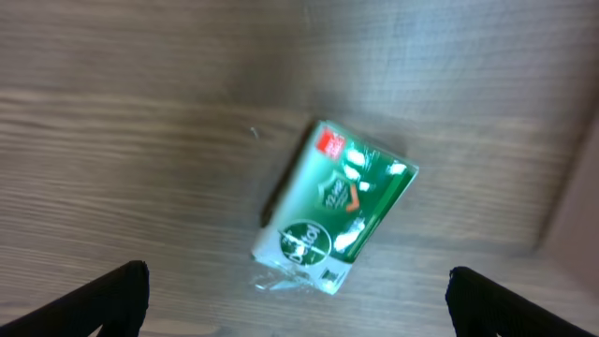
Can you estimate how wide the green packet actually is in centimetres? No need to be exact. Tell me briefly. From the image, the width of the green packet is estimated at 5 centimeters.
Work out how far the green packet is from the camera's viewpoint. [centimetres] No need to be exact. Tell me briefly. From where the picture was taken, the green packet is about 15 centimeters away.
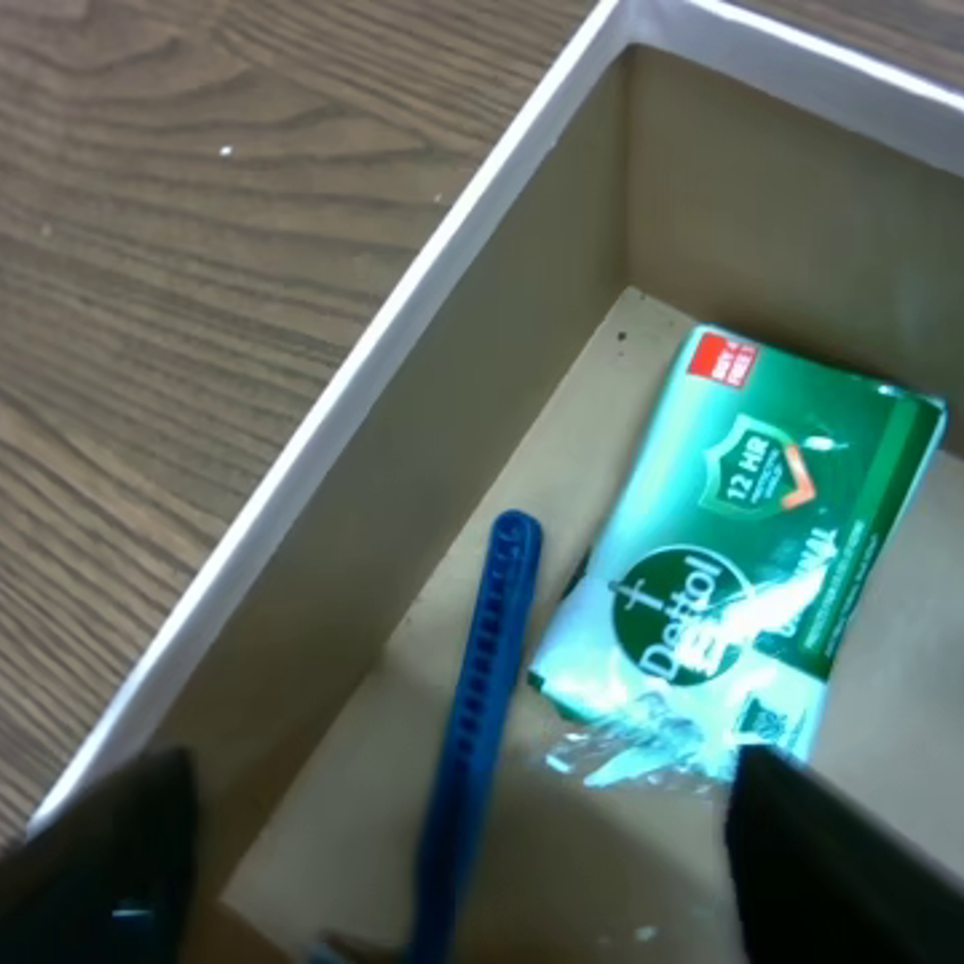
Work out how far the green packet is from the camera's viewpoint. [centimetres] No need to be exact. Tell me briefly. From where the picture was taken, the green packet is about 17 centimeters away.
